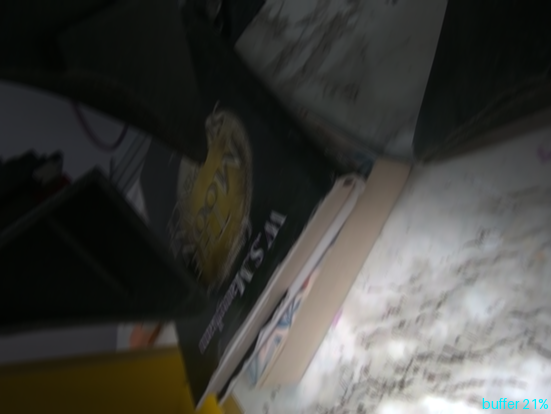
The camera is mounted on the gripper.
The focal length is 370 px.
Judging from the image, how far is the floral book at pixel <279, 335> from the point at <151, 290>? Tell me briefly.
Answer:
roughly 2.4 in
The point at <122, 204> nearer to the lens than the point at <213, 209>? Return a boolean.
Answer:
True
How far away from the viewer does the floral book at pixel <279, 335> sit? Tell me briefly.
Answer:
6.8 in.
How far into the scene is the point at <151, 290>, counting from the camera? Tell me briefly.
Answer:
Somewhere near 6.6 in.
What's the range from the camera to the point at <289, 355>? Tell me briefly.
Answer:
7.1 in.
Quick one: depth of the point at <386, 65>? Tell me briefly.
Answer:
Maybe 6.7 in.
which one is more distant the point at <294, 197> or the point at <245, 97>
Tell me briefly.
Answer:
It's the point at <245, 97>.
